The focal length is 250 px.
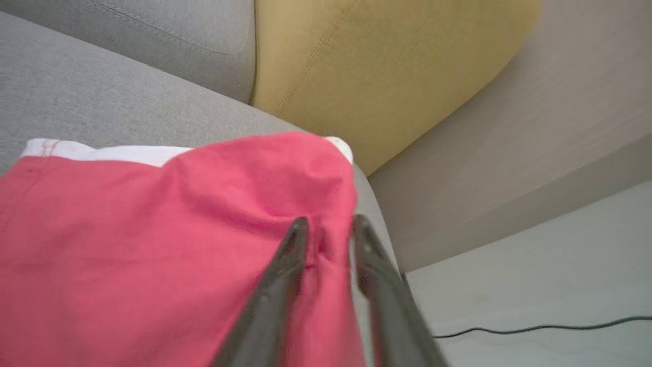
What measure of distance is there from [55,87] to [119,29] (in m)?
0.193

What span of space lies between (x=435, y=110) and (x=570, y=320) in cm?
50.0

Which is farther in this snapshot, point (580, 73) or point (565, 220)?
point (565, 220)

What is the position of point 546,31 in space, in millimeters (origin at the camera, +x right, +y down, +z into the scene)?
(336, -263, 363)

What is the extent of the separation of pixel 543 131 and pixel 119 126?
0.503 m

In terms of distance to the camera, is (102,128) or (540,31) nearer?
(102,128)

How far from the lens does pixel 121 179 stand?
0.144 m

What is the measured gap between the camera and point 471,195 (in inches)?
16.93

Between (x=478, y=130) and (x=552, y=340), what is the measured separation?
18.25 inches

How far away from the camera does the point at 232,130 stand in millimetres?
256

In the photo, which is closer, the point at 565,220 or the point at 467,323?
the point at 565,220

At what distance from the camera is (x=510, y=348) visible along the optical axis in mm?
556

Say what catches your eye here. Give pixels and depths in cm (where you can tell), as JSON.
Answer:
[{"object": "grey sofa seat", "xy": [77, 86], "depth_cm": 17.9}, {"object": "dark cable", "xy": [534, 328]}, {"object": "red garment", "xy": [127, 244], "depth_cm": 12.9}]

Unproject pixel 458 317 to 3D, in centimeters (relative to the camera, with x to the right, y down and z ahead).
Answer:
(35.2, 30.2, 66.0)

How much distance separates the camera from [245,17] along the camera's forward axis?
1.468 ft

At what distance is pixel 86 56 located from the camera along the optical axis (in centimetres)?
20.3

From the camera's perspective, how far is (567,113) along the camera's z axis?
33.5cm

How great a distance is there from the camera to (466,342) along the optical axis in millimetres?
633
